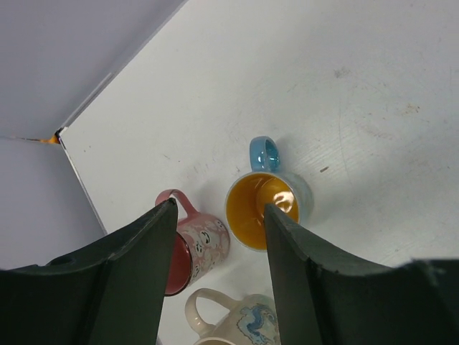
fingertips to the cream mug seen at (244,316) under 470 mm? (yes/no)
yes
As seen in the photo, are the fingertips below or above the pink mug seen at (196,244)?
above
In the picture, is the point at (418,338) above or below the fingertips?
below
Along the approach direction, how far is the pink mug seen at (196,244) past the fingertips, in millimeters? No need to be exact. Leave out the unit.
72
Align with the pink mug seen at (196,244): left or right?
left
